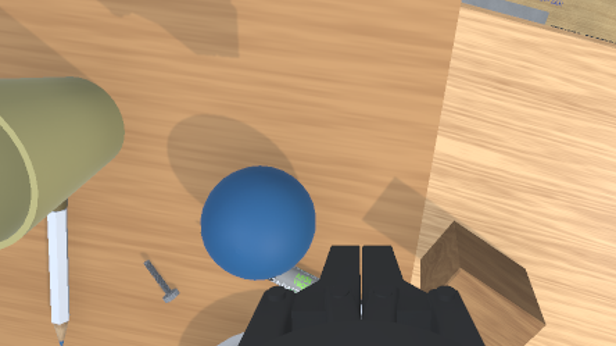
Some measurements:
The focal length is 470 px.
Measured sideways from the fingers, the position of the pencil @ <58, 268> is 186 mm to the left.
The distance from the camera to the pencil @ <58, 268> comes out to 287 mm.
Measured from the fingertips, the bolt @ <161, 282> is 189 mm away.
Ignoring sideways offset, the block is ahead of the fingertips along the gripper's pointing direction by 57 mm.
